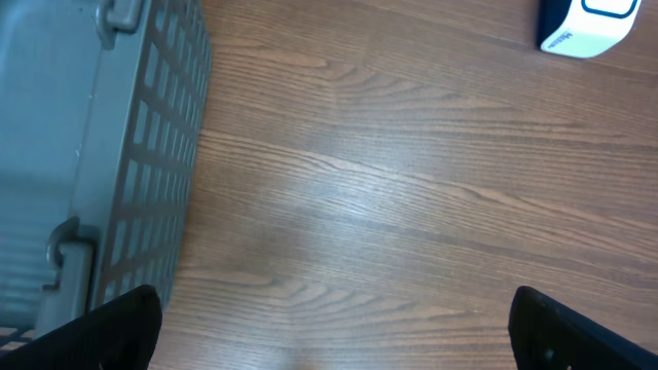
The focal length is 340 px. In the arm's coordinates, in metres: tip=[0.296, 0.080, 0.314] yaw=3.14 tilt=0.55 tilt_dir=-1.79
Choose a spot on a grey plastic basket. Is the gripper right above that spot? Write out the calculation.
Grey plastic basket: at (106, 60)
Where the gripper would land: (296, 232)
Offset right in the image ≈ -0.100 m
Offset up in the image ≈ 0.099 m
Image right, in the arm's axes = (cos(yaw), sin(yaw)) = (cos(3.14), sin(3.14)) = (-1.000, 0.002)
Image up, in the arm's axes = (-sin(yaw), cos(yaw)) = (-0.002, -1.000)
Move = offset right * image right + offset up * image up = -0.100 * (-1.000, 0.002) + 0.099 * (-0.002, -1.000) = (0.100, -0.099) m
New position = tip + move = (0.296, 0.080) + (0.100, -0.099) = (0.396, -0.019) m
Length of the move = sqrt(0.100^2 + (-0.099)^2) = 0.141 m
Lined up (within 0.02 m)? 0.141 >= 0.02, so no
